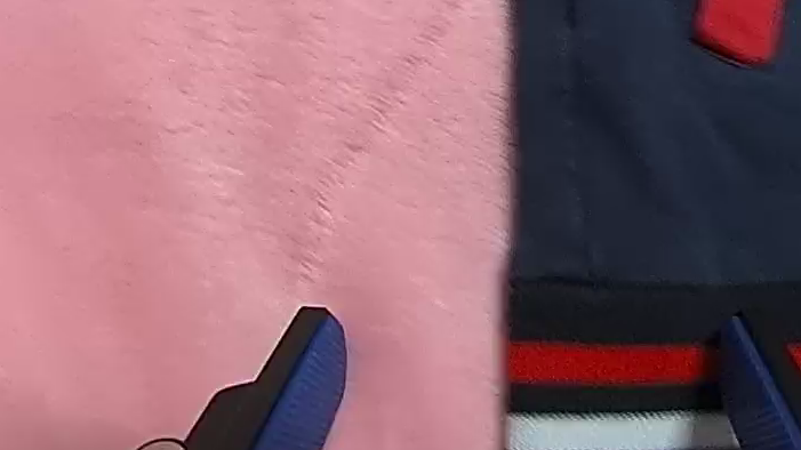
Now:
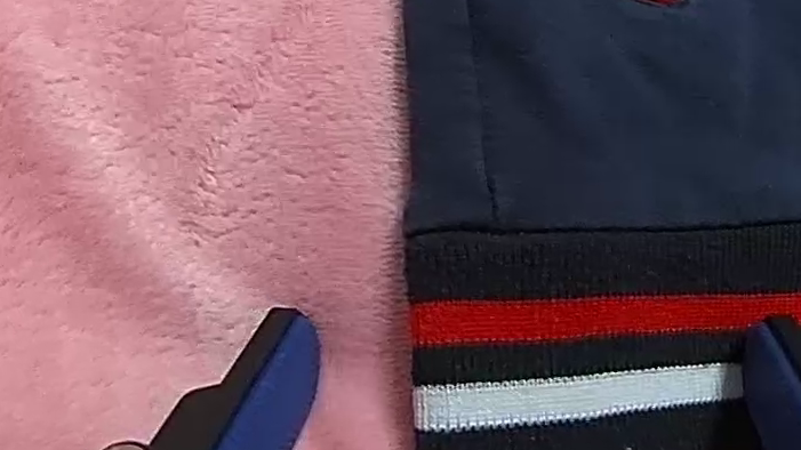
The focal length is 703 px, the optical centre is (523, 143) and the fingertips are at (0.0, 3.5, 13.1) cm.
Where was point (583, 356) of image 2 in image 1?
[657, 398]
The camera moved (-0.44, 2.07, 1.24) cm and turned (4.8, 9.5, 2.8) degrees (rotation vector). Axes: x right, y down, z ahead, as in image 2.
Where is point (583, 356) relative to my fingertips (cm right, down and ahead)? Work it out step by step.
Same point in image 1: (657, 398)
Lens distortion: too large to triangulate
Estimated depth ≈ 9.9 cm
Right of the camera = (x - centre x) * depth / focal length = (583 - 523) * 9.9 / 703 = 0.8 cm
Down from the camera = (y - centre y) * depth / focal length = (356 - 143) * 9.9 / 703 = 3.0 cm
From the fingertips = (right, down, depth) - fingertips = (0.8, 3.0, 9.9) - (0.0, 3.5, 13.1) = (0.8, -0.5, -3.2) cm
Is that point where the fingertips would close? maybe
